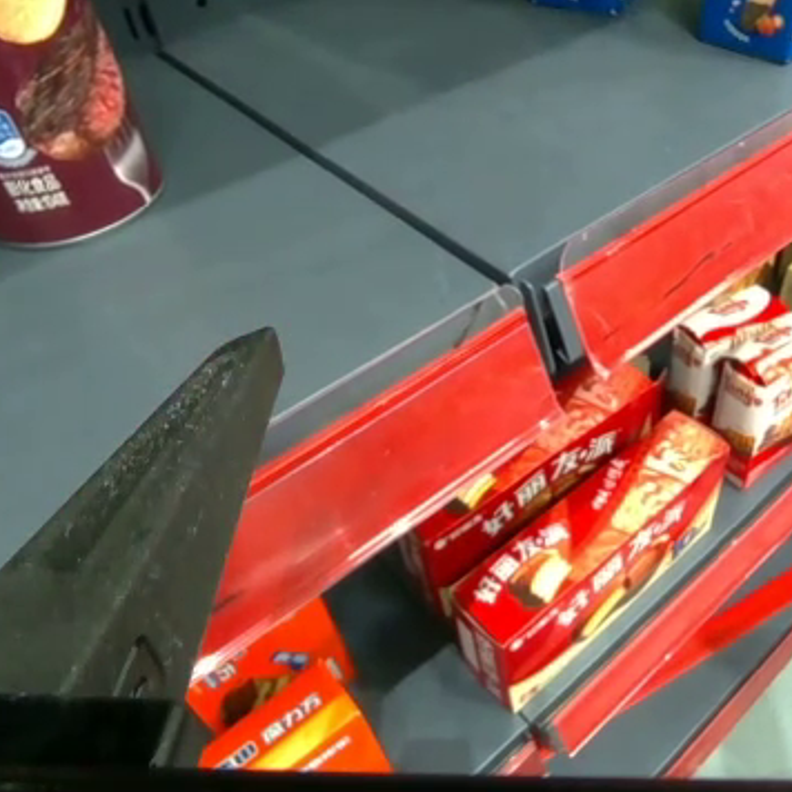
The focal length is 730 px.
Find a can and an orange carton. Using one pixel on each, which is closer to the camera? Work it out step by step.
Can: at (3, 74), depth: about 21.9 cm
Orange carton: at (299, 646), depth: about 49.5 cm
Compare the depths: 21.9 < 49.5
Closer: can
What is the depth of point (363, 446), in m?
0.213
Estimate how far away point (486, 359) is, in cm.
22.9
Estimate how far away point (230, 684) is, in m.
0.459
